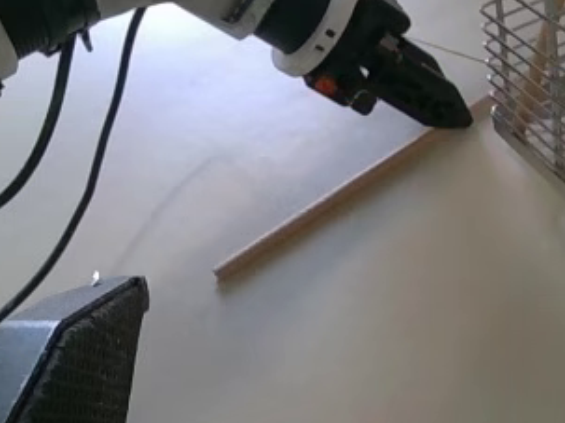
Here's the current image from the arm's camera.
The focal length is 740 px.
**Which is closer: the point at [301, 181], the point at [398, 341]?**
point at [398, 341]

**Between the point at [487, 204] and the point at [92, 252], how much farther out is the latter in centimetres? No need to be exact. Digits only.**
6

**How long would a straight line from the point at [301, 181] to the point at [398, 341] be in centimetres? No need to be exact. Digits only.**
14

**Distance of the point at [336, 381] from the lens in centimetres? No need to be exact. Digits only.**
32

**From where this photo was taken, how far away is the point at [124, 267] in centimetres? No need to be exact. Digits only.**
42

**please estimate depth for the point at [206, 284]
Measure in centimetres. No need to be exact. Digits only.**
39

